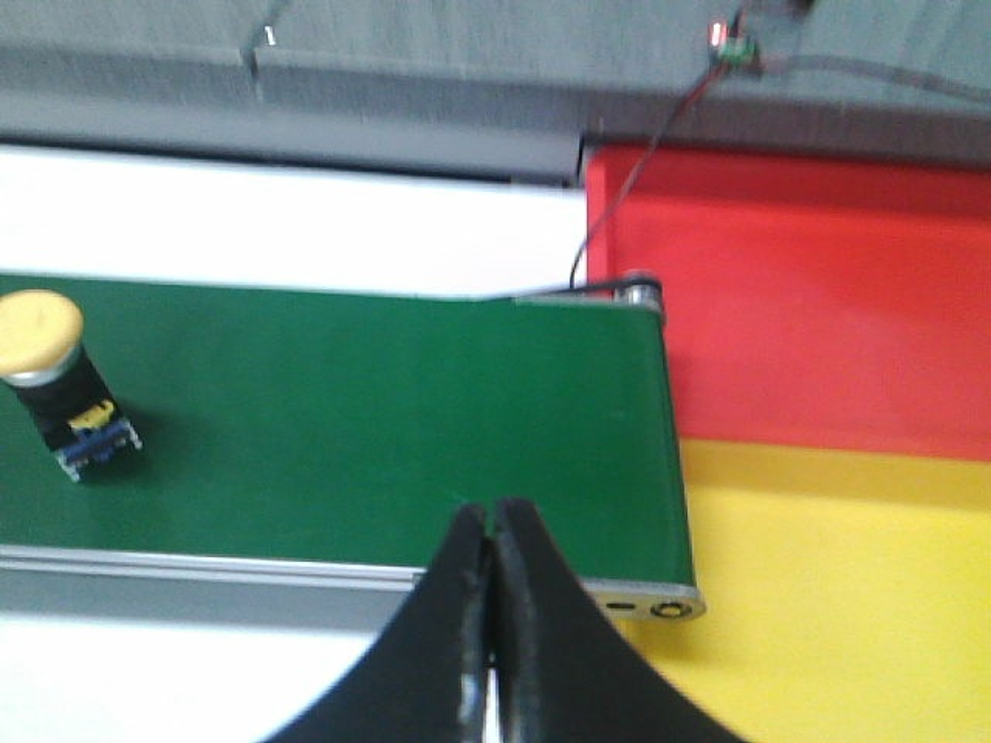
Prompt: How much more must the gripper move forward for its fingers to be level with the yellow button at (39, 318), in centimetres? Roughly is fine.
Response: I'd say 16 centimetres.

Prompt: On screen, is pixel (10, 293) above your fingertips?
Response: Yes.

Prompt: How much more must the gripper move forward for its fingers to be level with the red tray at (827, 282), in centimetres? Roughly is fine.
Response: I'd say 39 centimetres.

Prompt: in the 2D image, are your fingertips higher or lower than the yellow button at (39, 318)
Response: The fingertips are lower in the 2D image.

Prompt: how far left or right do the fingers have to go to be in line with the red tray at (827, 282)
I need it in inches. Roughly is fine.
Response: 8 inches right to line up with the red tray at (827, 282).

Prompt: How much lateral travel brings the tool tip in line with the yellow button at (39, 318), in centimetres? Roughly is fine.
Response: Around 16 centimetres left.

